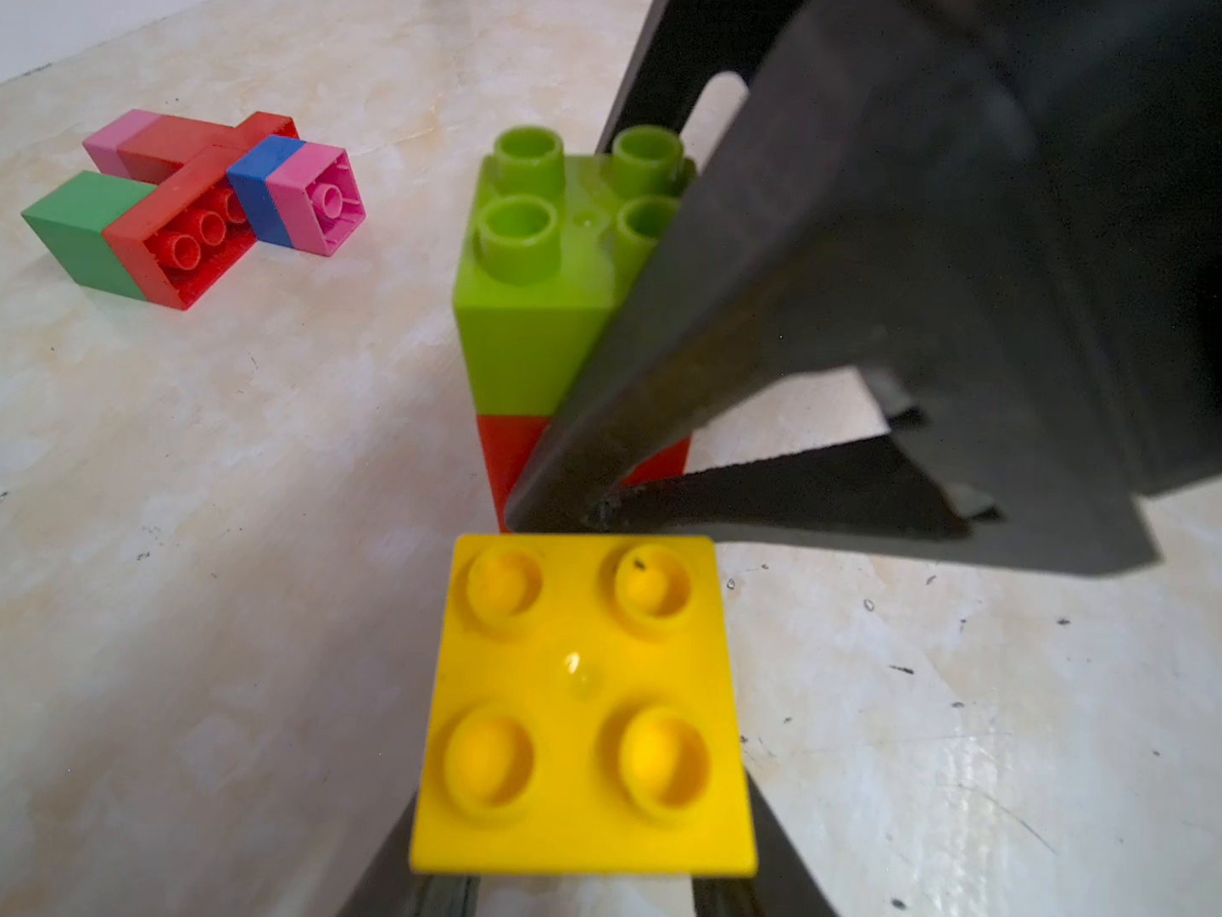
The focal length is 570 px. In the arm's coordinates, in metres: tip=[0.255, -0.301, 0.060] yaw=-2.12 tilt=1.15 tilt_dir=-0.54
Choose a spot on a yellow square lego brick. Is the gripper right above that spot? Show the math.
Yellow square lego brick: pixel (580, 702)
Spot straight below the gripper: (579, 765)
Error right in the picture ≈ 0.000 m
Error up in the picture ≈ -0.002 m
Picture right, in the arm's axes = (cos(yaw), sin(yaw)) = (cos(-2.12), sin(-2.12)) = (-0.522, -0.853)
Picture up, in the arm's axes = (-sin(yaw), cos(yaw)) = (0.853, -0.522)
Move = error right · picture right + error up · picture up = 0.000 · (-0.522, -0.853) + (-0.002) · (0.853, -0.522) = (-0.002, 0.001) m
New position = tip + move = (0.255, -0.301) + (-0.002, 0.001) = (0.253, -0.300) m
Distance to move = √((-0.002)² + 0.001²) = 0.002 m
Lined up (within 0.02 m)? 0.002 < 0.02, so yes
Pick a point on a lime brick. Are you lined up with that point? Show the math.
Lime brick: pixel (543, 279)
Spot straight below the gripper: (579, 765)
Error right in the picture ≈ -0.004 m
Error up in the picture ≈ 0.035 m
Picture right, in the arm's axes = (cos(yaw), sin(yaw)) = (cos(-2.12), sin(-2.12)) = (-0.522, -0.853)
Picture up, in the arm's axes = (-sin(yaw), cos(yaw)) = (0.853, -0.522)
Move = error right · picture right + error up · picture up = -0.004 · (-0.522, -0.853) + 0.035 · (0.853, -0.522) = (0.032, -0.015) m
New position = tip + move = (0.255, -0.301) + (0.032, -0.015) = (0.287, -0.316) m
Distance to move = √(0.032² + (-0.015)²) = 0.035 m
Lined up (within 0.02 m)? 0.035 ≥ 0.02, so no
